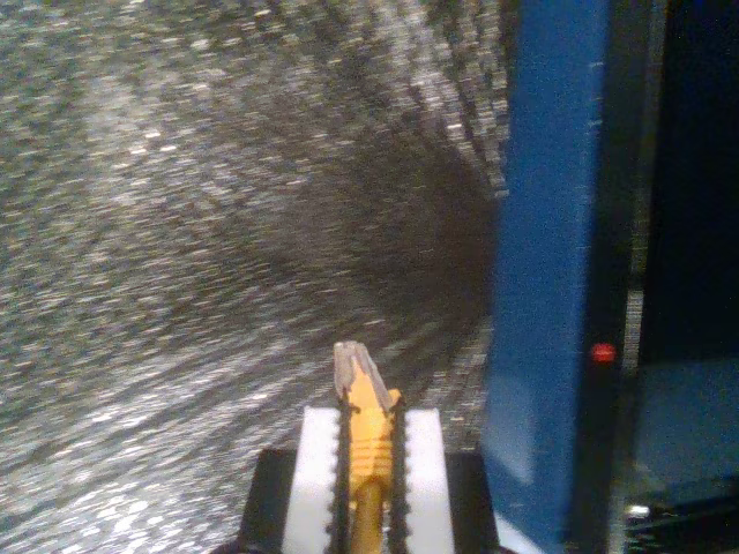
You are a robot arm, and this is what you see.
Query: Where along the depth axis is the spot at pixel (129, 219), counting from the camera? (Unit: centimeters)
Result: 28.4 centimetres.
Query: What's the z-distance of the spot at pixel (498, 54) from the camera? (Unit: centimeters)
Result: 33.8 centimetres.
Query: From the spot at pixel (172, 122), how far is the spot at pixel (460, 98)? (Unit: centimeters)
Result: 13.3 centimetres.
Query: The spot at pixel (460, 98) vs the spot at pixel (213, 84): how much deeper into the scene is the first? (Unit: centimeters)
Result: 4.6 centimetres.
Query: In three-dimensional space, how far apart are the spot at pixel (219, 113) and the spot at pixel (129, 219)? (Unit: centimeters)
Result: 5.7 centimetres.
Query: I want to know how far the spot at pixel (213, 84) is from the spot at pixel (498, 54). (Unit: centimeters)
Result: 13.7 centimetres.
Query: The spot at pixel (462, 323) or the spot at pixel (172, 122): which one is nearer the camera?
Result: The spot at pixel (172, 122).
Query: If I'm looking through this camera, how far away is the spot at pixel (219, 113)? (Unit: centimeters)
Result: 29.2 centimetres.
